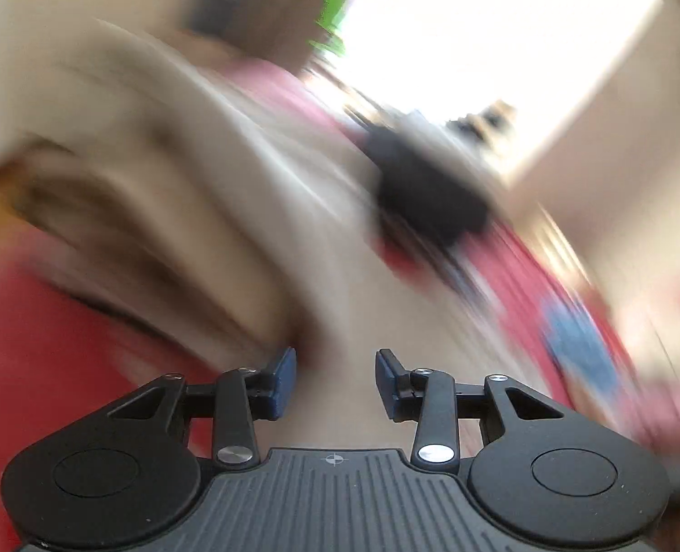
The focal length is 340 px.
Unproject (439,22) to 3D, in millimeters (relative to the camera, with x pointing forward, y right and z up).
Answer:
(1959, 756, 1911)

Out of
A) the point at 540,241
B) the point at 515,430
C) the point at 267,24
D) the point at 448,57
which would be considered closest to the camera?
the point at 515,430

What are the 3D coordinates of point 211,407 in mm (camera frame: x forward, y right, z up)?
(88, -37, -38)

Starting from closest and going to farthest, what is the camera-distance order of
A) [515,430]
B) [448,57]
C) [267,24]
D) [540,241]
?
[515,430] < [267,24] < [540,241] < [448,57]

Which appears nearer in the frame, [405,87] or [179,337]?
[179,337]

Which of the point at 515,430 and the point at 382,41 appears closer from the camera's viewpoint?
the point at 515,430

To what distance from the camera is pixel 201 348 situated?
0.23 m

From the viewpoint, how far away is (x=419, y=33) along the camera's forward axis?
205.1 centimetres

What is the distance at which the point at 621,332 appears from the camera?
1276 millimetres

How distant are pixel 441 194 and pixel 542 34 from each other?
2.38 meters

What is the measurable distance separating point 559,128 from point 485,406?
201.1cm

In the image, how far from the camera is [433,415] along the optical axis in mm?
77

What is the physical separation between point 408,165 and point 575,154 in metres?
1.73

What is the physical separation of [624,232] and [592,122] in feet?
2.20

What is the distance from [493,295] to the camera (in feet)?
2.11

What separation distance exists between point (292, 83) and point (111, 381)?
33.11 inches

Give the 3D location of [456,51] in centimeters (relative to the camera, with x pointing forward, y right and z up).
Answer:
(207.2, 89.1, 171.0)

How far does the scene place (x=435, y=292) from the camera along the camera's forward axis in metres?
0.51

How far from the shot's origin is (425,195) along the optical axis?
1.600 feet

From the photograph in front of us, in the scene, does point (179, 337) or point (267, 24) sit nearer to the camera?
point (179, 337)

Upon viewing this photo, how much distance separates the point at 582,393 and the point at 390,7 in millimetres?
2670

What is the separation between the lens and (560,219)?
179.6 centimetres

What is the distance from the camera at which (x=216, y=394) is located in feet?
0.28
